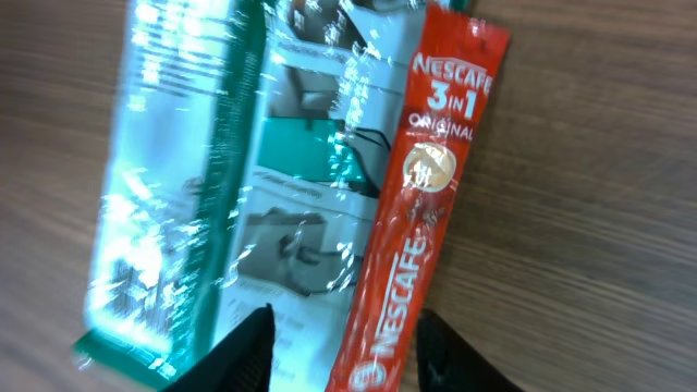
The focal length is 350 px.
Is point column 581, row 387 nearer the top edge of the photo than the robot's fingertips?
no
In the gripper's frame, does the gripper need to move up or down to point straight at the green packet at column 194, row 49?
up
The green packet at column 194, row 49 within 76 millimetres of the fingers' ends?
no
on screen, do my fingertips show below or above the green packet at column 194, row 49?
below
